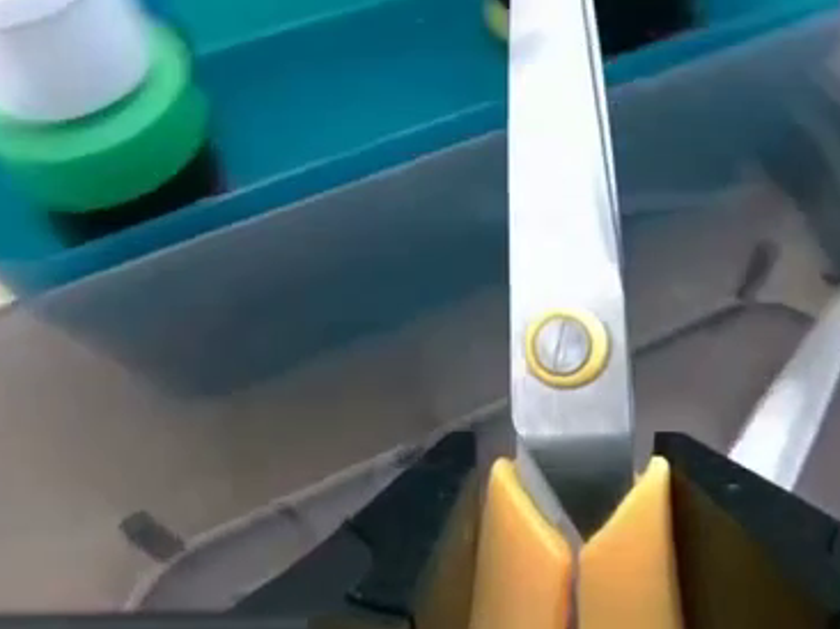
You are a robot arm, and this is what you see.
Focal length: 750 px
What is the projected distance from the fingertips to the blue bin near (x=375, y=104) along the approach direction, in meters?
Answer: approximately 0.114 meters
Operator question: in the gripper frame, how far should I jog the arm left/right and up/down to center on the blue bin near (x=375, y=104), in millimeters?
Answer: left 43 millimeters, up 44 millimeters
